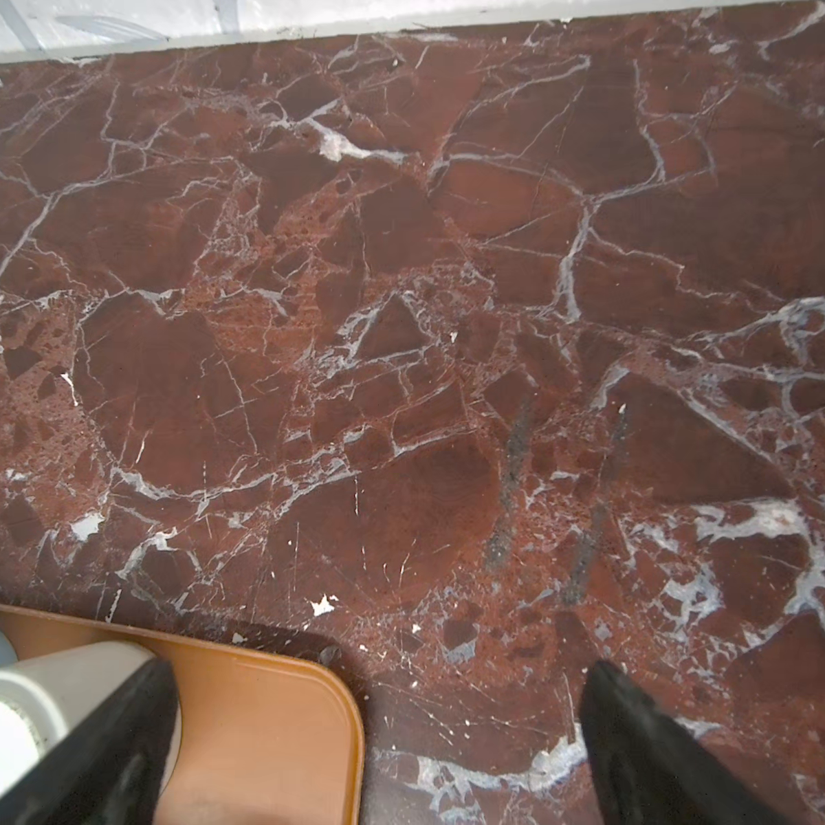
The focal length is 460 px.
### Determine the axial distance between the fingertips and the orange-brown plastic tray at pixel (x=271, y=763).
7.4 cm

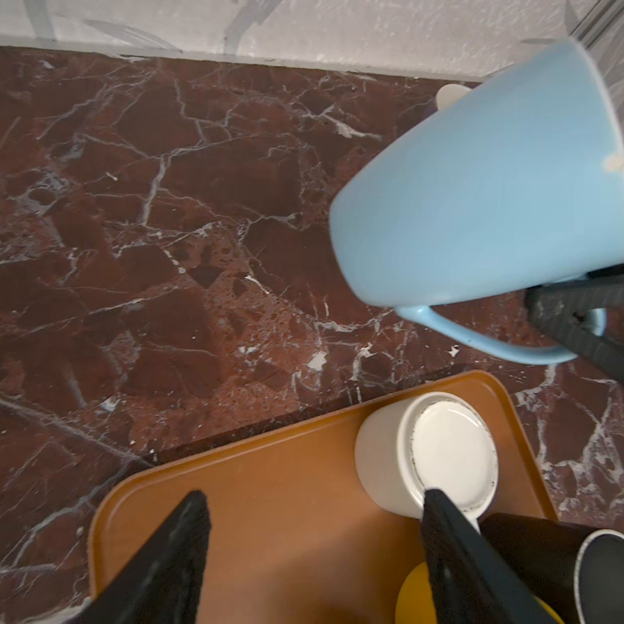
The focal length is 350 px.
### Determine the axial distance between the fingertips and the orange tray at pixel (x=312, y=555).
10.2 cm

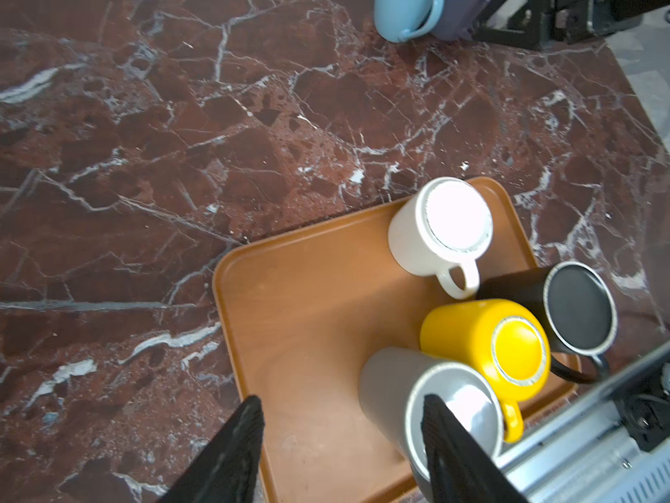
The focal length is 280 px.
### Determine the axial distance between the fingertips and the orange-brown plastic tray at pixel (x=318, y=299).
19.4 cm

